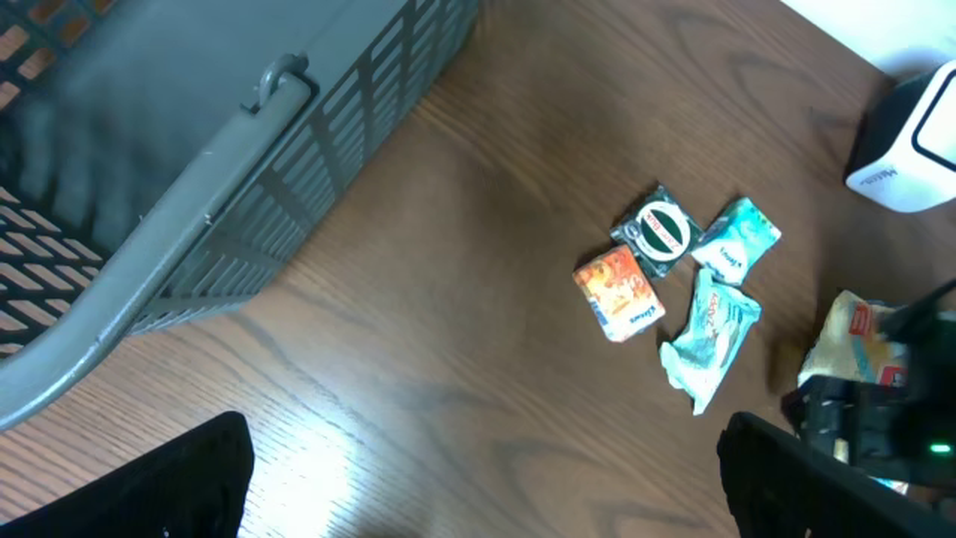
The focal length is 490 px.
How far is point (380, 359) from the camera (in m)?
0.423
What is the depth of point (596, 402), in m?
0.447
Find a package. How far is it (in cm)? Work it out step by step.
Position in the image: (698, 356)
Opposite edges: (675, 385), (733, 287)
Apparent size = √((733 − 675)² + (385 − 287)²) = 114 px
Physical size ≈ 10.7 cm
Depth = focal length × physical size / apparent size = 490 × 10.7 / 114 = 46.0 cm
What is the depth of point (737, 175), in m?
0.497
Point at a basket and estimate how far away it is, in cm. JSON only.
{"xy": [135, 256], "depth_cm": 14.4}
